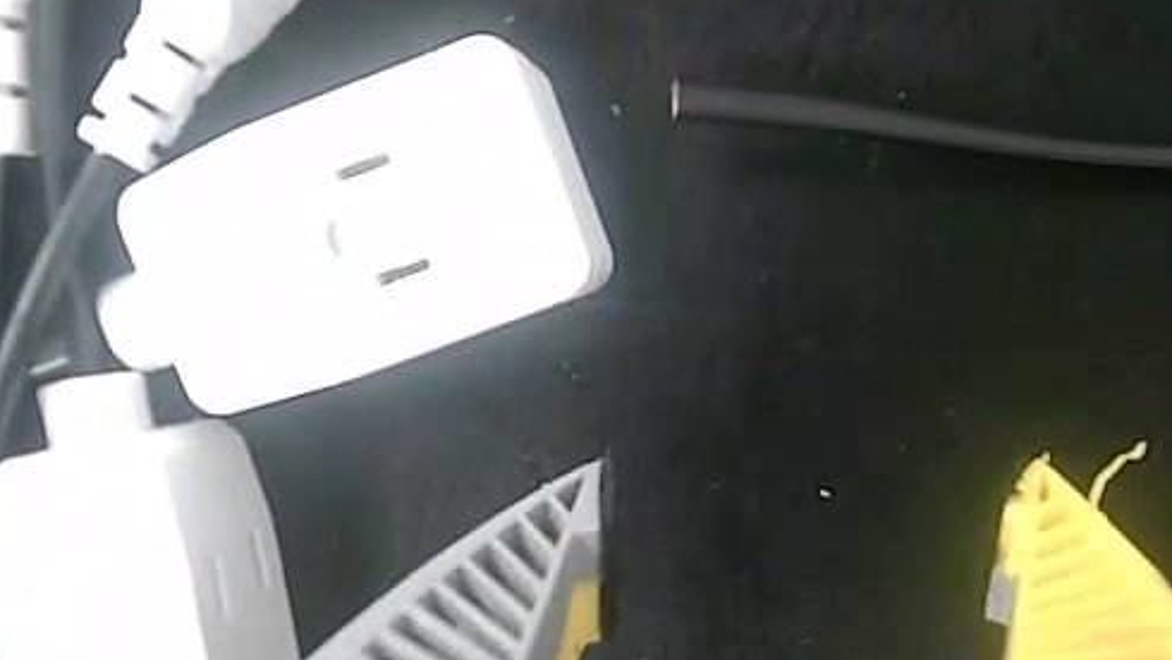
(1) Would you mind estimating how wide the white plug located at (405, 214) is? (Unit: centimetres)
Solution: approximately 3.0 centimetres
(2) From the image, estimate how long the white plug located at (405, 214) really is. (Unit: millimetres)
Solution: approximately 56 millimetres
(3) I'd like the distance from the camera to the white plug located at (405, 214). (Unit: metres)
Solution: approximately 0.120 metres
